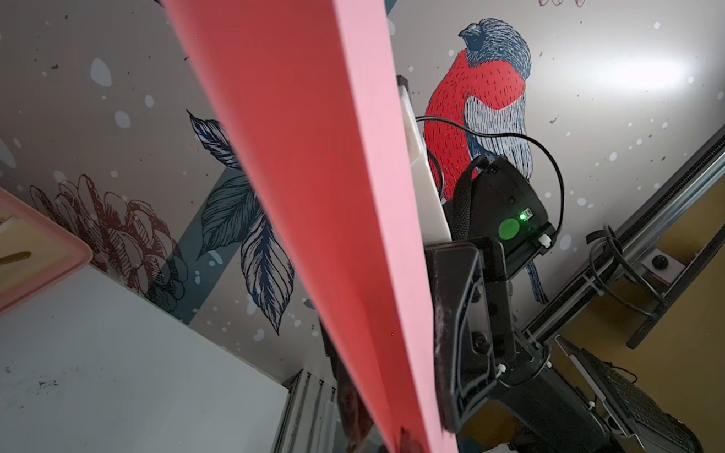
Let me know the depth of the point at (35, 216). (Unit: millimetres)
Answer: Approximately 596 mm.
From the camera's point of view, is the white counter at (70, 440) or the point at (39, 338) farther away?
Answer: The point at (39, 338).
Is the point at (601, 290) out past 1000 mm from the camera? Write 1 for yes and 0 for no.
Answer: 0
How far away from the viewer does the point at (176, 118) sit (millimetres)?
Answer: Approximately 596 mm.
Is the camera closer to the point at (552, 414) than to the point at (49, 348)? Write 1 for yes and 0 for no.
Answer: 1
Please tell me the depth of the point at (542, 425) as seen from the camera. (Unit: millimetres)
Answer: Approximately 329 mm.
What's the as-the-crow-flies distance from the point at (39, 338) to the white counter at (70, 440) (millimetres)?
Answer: Approximately 133 mm.
